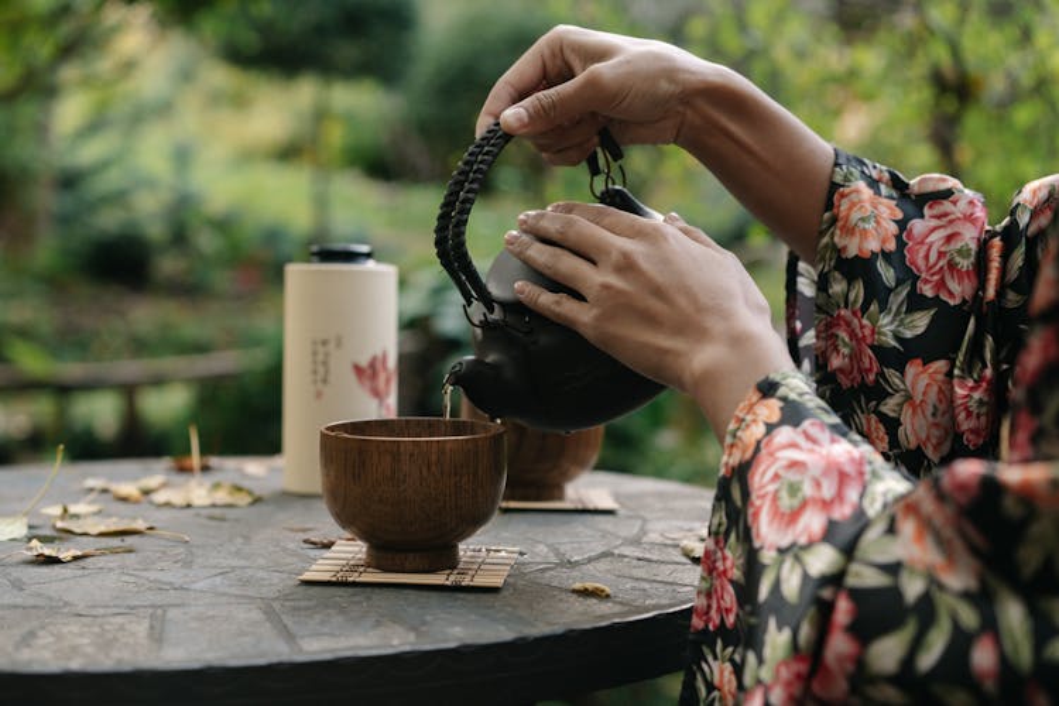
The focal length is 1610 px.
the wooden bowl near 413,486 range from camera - 0.908 m
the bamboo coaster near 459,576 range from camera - 0.936 m
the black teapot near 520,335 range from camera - 0.944 m
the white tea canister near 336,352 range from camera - 1.209 m
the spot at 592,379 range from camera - 0.953 m
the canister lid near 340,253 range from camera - 1.222 m
